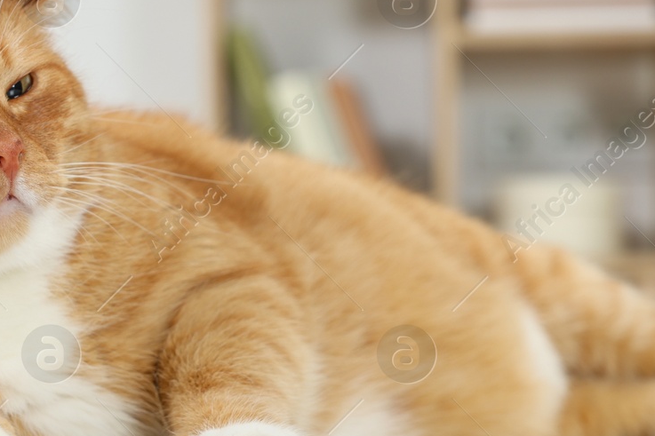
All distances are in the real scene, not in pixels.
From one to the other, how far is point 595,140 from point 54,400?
283 cm

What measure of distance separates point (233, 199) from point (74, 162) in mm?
297

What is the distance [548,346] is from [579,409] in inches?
4.8

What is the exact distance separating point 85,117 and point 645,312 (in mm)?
1031

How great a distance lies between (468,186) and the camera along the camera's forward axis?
3892 mm

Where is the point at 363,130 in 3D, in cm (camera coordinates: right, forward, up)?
(11, 362, 27)

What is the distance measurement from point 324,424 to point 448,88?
6.84 ft

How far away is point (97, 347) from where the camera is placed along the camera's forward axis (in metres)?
1.37

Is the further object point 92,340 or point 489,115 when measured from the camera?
point 489,115

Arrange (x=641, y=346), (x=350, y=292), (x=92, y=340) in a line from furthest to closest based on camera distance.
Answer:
(x=641, y=346), (x=350, y=292), (x=92, y=340)

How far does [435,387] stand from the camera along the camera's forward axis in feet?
5.44

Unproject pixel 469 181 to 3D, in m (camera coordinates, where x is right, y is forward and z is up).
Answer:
(0.46, 3.89, 0.12)

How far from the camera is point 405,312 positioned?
1700mm

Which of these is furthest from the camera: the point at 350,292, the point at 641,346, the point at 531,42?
the point at 531,42

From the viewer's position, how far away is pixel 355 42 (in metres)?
3.93

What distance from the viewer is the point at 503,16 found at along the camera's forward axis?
3474 millimetres

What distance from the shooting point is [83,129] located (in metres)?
1.46

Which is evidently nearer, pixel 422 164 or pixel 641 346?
pixel 641 346

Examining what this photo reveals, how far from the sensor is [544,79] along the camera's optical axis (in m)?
3.88

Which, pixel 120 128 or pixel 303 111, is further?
pixel 303 111

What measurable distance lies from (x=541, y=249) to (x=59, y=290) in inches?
39.5

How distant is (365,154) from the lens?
3.60 metres

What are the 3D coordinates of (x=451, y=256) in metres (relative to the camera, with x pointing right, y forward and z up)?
(0.20, 1.90, -0.06)
